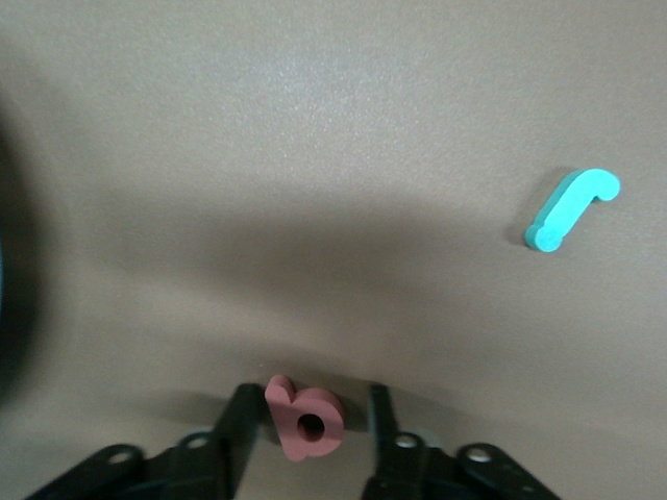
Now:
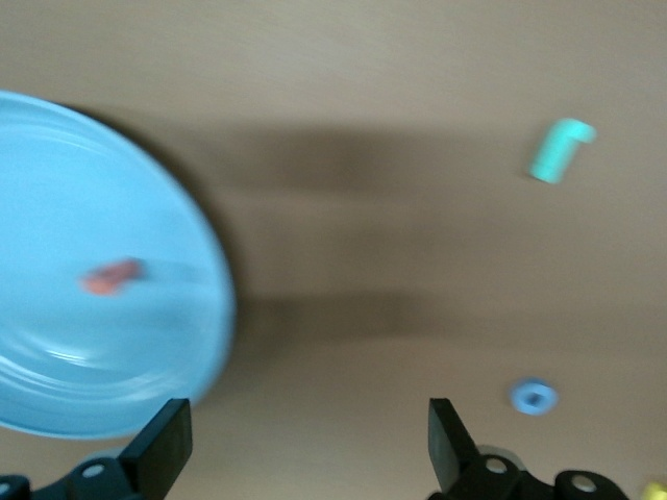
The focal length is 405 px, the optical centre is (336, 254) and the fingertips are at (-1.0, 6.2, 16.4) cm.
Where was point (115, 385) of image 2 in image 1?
out of view
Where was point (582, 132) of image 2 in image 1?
[602, 185]
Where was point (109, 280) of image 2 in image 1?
out of view
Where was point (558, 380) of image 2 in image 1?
out of view
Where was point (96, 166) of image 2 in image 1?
out of view
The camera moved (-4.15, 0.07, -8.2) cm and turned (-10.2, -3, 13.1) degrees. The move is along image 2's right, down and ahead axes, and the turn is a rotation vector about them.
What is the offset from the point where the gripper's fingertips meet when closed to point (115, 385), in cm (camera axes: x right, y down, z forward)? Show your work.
Match in image 1: out of view, so can't triangulate
Estimated depth ≈ 25.1 cm
Right of the camera ≈ -13.9 cm
Down from the camera ≈ 8.2 cm
From the fingertips = (right, down, depth) − fingertips = (-13.9, 8.2, 25.1) − (-1.0, 6.2, 16.4) = (-12.9, 2.0, 8.7) cm
Would the fingertips close on that exact spot? no
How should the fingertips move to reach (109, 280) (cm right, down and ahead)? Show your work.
Match in image 1: out of view, so can't triangulate
Estimated depth ≈ 22.9 cm
Right of the camera = (x − centre x) × depth / focal length = (109 − 336) × 22.9 / 405 = -12.8 cm
Down from the camera = (y − centre y) × depth / focal length = (280 − 254) × 22.9 / 405 = 1.5 cm
From the fingertips = (right, down, depth) − fingertips = (-12.8, 1.5, 22.9) − (-1.0, 6.2, 16.4) = (-11.8, -4.7, 6.5) cm
Would the fingertips close on that exact spot? no
